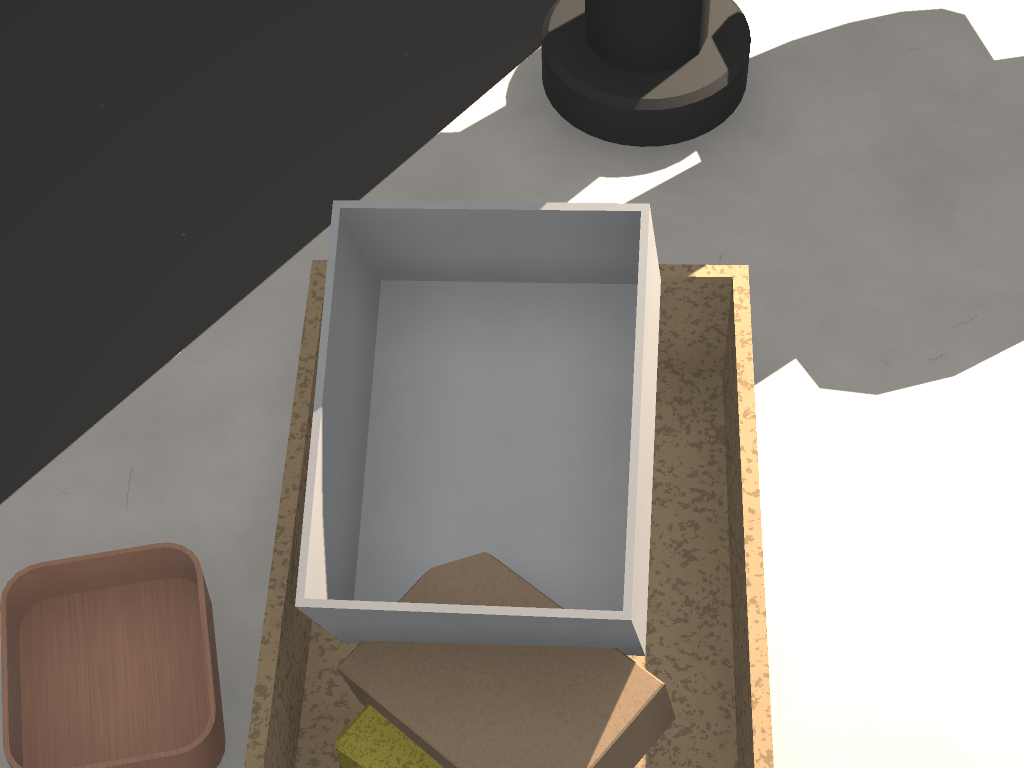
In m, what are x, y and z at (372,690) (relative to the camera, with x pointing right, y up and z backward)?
(-0.056, -0.123, -0.762)

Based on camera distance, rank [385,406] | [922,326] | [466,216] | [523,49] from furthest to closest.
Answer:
[523,49], [922,326], [385,406], [466,216]

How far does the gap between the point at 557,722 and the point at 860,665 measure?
0.158 meters

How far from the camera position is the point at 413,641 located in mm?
768

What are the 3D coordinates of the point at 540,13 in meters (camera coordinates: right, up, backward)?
(0.036, 0.467, -2.390)

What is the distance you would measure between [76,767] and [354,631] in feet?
0.426

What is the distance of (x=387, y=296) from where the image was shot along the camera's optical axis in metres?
0.823

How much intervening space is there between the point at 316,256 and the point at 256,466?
0.436 ft

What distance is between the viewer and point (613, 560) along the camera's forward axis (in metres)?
0.777

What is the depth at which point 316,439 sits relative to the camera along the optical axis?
71.9 cm

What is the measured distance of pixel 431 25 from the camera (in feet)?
7.812

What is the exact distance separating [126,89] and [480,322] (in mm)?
1613

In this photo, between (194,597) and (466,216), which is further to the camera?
(194,597)

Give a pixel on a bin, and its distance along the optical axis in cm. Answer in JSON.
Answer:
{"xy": [484, 419], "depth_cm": 80.2}

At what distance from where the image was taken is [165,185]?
87.52 inches

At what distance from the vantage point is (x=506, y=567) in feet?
2.558

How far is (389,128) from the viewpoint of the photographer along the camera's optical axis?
2.272m

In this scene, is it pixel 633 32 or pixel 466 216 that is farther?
pixel 633 32
